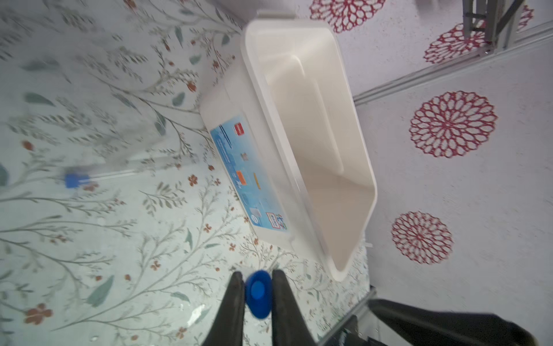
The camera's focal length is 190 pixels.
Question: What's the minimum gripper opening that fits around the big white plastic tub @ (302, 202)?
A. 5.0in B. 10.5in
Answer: B

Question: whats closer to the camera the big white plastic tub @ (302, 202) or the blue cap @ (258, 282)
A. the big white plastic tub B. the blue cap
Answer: B

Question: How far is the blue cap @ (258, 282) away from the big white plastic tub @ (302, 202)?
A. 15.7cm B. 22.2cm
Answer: A

